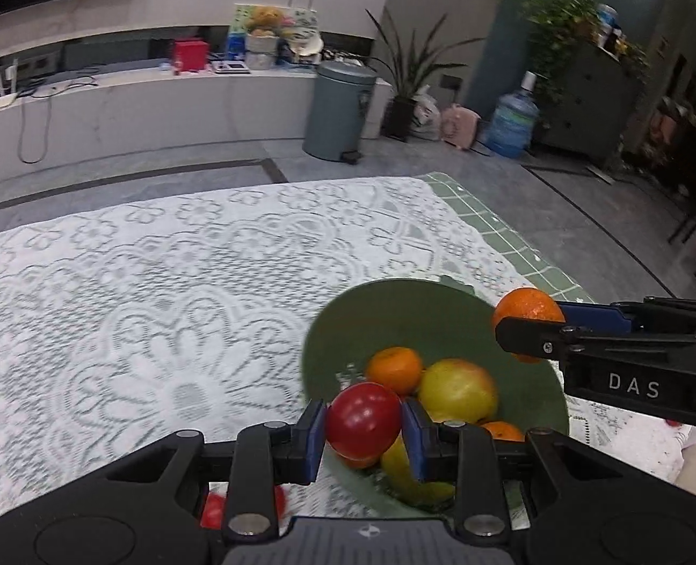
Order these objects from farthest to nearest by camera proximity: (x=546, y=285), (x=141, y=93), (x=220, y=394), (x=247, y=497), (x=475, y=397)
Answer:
1. (x=141, y=93)
2. (x=546, y=285)
3. (x=220, y=394)
4. (x=475, y=397)
5. (x=247, y=497)

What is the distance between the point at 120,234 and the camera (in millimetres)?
423

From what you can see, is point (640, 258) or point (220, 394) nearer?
point (220, 394)

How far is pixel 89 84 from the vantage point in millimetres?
1211

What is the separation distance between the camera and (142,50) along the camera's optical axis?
141.7cm

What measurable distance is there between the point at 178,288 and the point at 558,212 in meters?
2.00

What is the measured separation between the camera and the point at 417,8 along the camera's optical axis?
5.861 feet

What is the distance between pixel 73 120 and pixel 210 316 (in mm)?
1437

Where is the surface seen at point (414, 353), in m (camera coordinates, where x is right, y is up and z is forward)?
(0.054, -0.058, 0.322)

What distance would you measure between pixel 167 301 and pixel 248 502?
0.34 metres

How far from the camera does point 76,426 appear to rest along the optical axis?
0.24m

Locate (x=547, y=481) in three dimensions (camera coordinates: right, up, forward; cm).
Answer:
(4.1, -4.1, 6.8)

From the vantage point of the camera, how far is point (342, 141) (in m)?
1.63

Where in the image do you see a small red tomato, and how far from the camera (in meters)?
(364, 420), 0.142 meters

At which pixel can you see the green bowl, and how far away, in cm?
(420, 309), 33.9 cm

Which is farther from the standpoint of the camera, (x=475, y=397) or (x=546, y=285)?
(x=546, y=285)

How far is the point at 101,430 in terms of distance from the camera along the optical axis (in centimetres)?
25.0

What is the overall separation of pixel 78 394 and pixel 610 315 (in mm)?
381

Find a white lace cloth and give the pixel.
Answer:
(125, 303)

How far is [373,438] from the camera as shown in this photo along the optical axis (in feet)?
0.46
